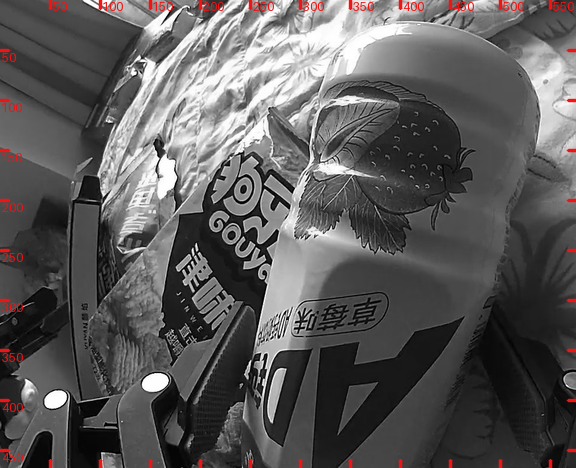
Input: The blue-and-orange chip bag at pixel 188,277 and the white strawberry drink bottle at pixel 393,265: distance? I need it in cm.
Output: Approximately 13.1 centimeters.
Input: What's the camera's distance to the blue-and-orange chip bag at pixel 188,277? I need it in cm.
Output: 18.2 centimeters or so.
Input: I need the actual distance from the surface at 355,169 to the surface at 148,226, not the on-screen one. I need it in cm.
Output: Around 18.9 centimeters.
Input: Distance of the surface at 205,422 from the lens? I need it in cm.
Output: About 7.8 centimeters from the camera.
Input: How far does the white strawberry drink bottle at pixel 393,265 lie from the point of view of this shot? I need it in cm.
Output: I'd say 7.5 centimeters.
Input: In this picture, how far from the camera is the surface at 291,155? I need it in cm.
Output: I'd estimate 16.7 centimeters.
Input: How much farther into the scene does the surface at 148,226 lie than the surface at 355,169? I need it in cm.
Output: The surface at 148,226 is 15.4 centimeters farther back.
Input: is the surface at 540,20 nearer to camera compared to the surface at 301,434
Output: No.
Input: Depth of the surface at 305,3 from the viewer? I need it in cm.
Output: Close to 23.2 centimeters.
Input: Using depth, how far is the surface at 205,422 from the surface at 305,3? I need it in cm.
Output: Just about 26.2 centimeters.
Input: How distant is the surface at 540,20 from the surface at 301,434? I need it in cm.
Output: Close to 17.9 centimeters.
